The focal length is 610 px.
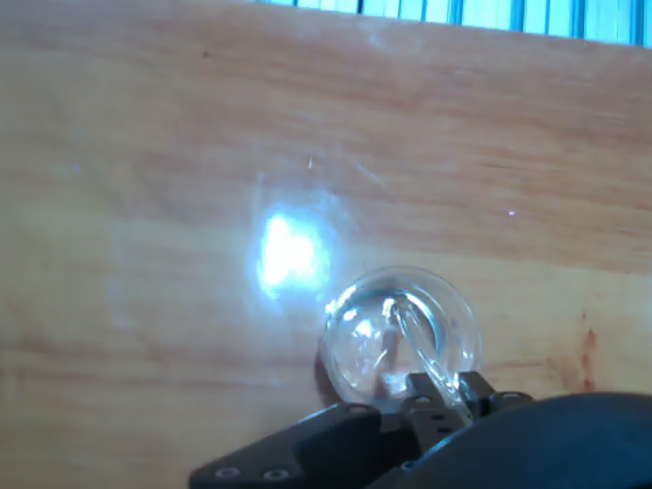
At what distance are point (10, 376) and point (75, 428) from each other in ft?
0.171

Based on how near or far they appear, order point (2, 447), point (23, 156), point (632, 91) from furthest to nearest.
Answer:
point (632, 91)
point (23, 156)
point (2, 447)

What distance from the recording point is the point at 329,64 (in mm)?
433

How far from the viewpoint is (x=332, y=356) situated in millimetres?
390

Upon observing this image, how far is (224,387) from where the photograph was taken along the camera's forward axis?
0.395 m

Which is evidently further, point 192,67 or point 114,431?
point 192,67

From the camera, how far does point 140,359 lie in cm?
39.5

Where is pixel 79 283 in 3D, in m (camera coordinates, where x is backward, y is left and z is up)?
(-0.400, 0.158, -0.025)

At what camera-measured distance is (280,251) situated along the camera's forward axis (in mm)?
410

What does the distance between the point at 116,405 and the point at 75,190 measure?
0.465 ft

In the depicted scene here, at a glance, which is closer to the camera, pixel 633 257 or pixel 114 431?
pixel 114 431

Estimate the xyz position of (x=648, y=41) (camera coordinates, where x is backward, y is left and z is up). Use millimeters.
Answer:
(-450, -238, 150)

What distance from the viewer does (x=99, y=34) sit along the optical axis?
42.8cm

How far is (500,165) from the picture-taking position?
42.7 centimetres

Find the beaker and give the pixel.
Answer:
[397, 333]

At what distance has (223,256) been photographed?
16.05 inches

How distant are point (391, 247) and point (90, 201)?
0.202m

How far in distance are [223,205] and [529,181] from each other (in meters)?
0.212

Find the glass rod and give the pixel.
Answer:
[424, 355]
